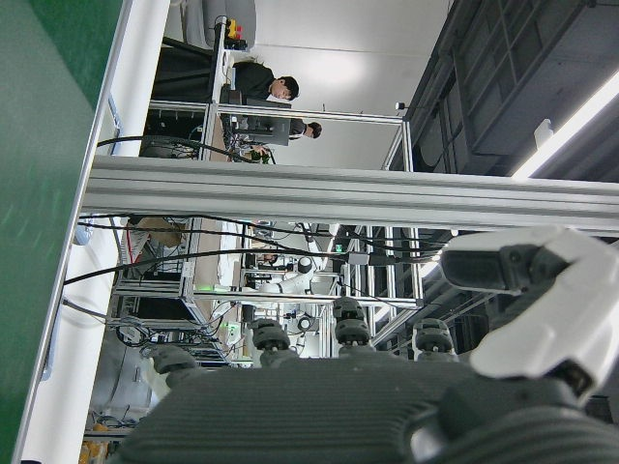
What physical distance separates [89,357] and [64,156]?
2.749ft

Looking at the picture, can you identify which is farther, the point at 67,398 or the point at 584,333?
the point at 67,398

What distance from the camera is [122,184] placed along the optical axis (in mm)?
522

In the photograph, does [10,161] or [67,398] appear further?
[67,398]

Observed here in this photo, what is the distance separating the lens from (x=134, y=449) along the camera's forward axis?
142 millimetres

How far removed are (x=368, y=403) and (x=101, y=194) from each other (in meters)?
0.50

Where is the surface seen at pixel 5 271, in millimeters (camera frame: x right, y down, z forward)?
(-167, 20, 244)

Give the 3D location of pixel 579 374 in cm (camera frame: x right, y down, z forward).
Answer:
(8.8, 4.6, 14.6)

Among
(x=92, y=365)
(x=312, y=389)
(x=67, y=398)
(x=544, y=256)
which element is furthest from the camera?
(x=92, y=365)

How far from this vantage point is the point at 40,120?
272mm

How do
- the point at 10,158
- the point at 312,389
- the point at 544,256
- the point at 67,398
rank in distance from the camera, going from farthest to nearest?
the point at 67,398
the point at 10,158
the point at 544,256
the point at 312,389

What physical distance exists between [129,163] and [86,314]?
623 millimetres

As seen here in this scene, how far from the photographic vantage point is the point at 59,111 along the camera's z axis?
297 mm

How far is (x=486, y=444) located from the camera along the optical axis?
13.0cm

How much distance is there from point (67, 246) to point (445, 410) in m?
0.29

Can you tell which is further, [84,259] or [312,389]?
[84,259]

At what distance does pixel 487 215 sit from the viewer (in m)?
0.54

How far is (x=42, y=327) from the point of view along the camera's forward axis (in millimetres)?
292

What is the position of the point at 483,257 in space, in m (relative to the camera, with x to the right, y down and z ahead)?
(0.092, 0.012, 0.239)

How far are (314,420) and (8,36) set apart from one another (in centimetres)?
24.5

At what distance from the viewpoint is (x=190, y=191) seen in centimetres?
52.5

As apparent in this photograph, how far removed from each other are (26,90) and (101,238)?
85.2 centimetres

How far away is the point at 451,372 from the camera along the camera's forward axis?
12.8 cm
